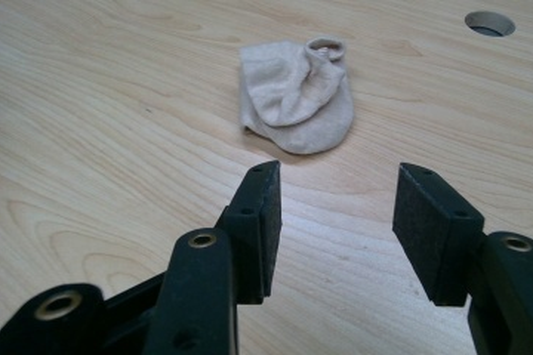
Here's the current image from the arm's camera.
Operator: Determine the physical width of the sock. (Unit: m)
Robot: 0.083
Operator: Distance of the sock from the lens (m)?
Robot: 0.219
